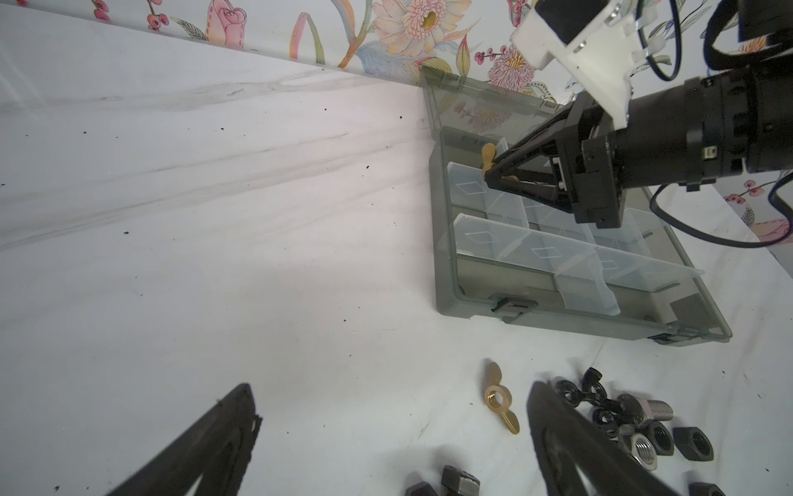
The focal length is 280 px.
Not the length, the width: how wide is the small black six-sided metal nut at (692, 443)?
(A) 32 mm
(B) 264 mm
(C) 64 mm
(D) 130 mm
=> A
